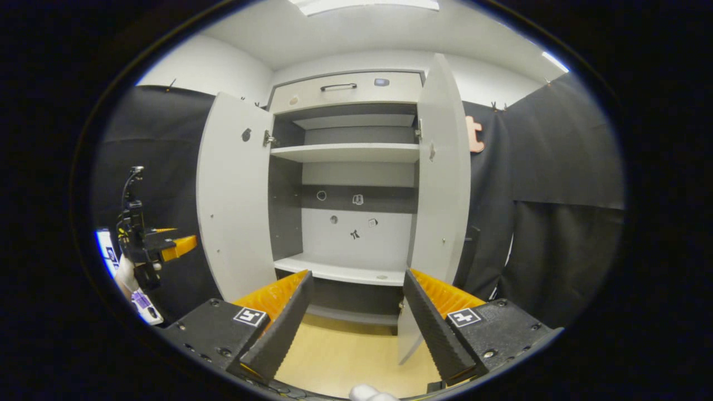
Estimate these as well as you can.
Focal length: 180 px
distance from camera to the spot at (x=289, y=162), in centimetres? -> 68 cm
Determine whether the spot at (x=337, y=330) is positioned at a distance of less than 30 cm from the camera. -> no
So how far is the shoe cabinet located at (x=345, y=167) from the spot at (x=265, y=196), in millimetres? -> 397 mm
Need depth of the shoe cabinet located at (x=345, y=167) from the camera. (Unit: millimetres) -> 795 mm
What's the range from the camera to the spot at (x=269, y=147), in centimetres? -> 51 cm
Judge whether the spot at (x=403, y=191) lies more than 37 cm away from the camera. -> yes
